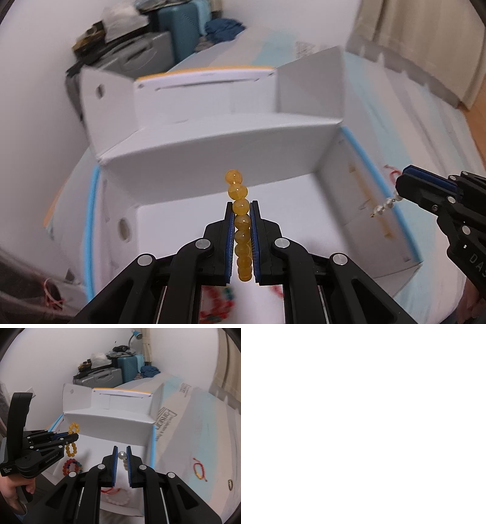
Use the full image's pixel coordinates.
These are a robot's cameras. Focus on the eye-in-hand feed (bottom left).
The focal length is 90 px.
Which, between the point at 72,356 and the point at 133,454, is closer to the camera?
the point at 133,454

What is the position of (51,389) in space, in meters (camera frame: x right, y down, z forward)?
(-0.662, -0.342, 0.614)

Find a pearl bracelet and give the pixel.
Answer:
[122, 455]

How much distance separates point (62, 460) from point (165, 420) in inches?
20.11

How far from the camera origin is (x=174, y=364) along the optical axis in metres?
0.795

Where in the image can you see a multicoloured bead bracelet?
(72, 466)

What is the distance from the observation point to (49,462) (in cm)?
8.9

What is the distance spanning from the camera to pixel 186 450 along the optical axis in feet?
0.994

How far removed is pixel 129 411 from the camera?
48.3 centimetres

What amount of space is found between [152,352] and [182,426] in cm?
106.0

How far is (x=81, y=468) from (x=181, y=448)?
382 millimetres

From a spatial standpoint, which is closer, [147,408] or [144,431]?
[144,431]

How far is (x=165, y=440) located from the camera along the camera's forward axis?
1.140 feet

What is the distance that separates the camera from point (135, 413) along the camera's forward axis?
46.9 cm

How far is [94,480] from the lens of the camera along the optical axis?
5.7 cm

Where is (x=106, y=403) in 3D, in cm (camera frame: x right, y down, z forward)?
(-9.4, -12.9, 49.9)

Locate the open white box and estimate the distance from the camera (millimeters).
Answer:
[105, 424], 298 millimeters

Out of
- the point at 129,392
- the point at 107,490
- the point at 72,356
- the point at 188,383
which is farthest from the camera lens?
the point at 188,383

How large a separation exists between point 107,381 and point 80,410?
53.8 cm

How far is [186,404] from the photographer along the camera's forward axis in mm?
549
